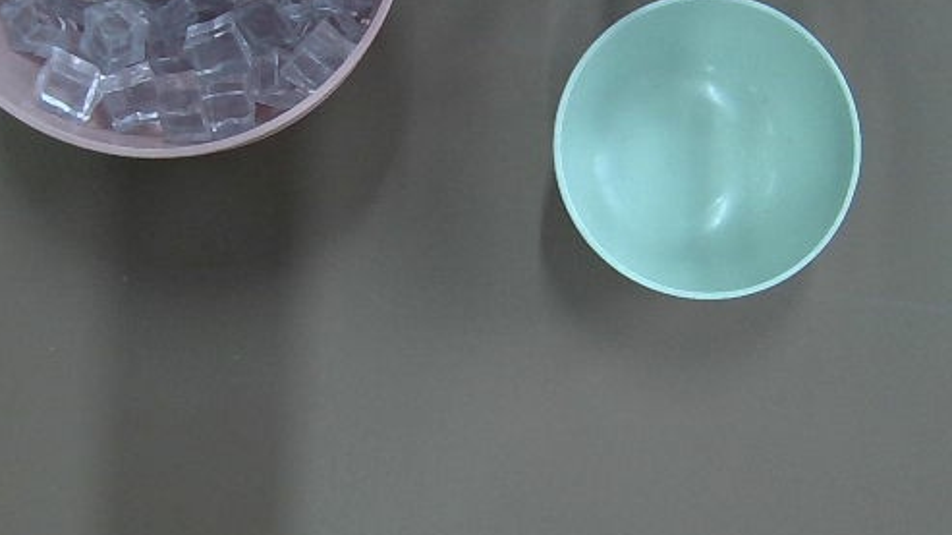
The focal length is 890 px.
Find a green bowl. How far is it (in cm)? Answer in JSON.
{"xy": [705, 147], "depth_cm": 44.1}
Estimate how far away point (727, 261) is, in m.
0.420
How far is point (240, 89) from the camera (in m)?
0.390
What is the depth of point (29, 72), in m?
0.384
